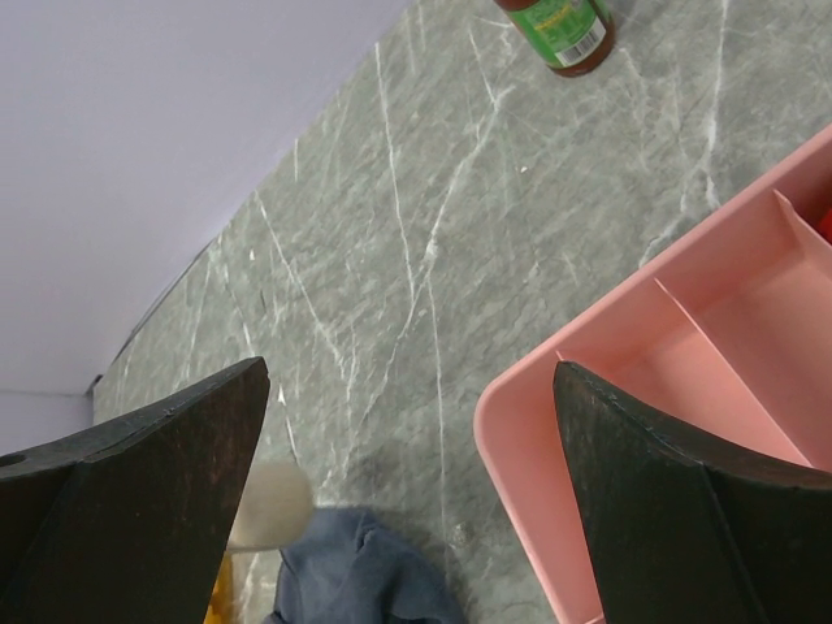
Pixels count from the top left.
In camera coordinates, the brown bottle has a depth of 0.343 m.
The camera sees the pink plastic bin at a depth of 0.278 m.
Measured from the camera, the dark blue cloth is 0.420 m away.
